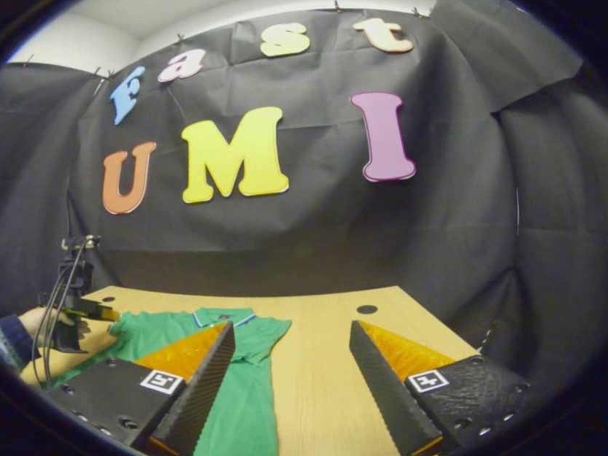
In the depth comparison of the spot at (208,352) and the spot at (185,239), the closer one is the spot at (208,352).
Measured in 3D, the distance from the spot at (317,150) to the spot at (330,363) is 59.3 centimeters.
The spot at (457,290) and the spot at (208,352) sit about 72.9 centimeters from each other.
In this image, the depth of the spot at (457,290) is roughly 58.5 centimeters.
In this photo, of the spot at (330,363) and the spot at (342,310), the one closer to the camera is the spot at (330,363).
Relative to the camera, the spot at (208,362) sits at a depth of 8.9 centimeters.
